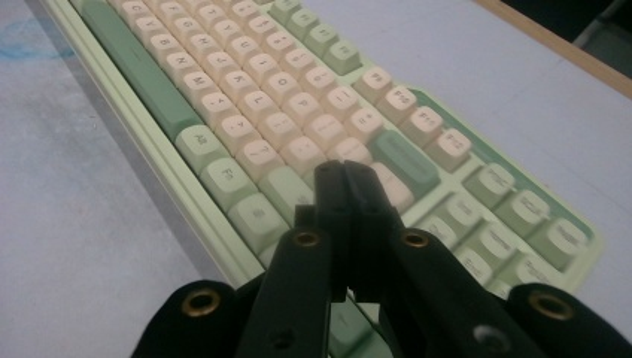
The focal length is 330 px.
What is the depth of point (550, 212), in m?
0.155
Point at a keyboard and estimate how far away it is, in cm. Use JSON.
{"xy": [249, 97], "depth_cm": 17.0}
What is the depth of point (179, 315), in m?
0.056
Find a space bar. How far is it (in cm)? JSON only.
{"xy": [175, 115], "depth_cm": 15.6}
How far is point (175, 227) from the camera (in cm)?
15.4
